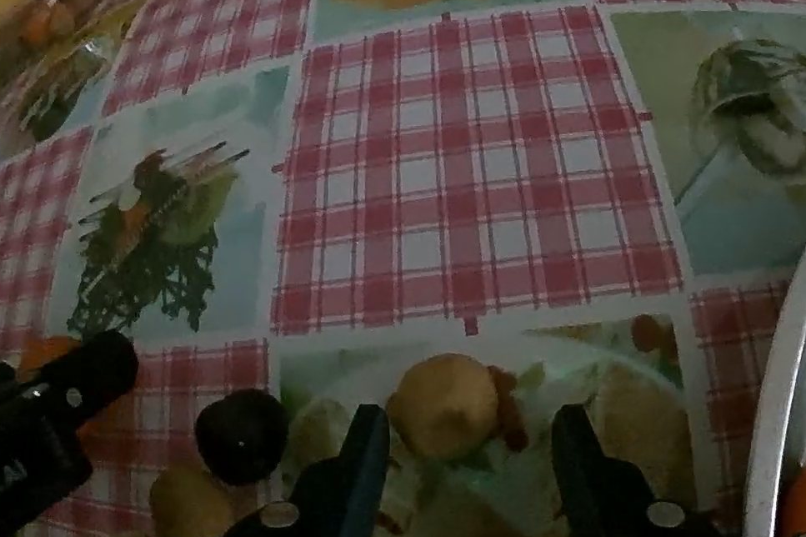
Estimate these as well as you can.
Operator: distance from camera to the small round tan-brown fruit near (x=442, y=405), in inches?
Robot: 4.5
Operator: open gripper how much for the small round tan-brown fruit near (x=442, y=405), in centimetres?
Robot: 2.6
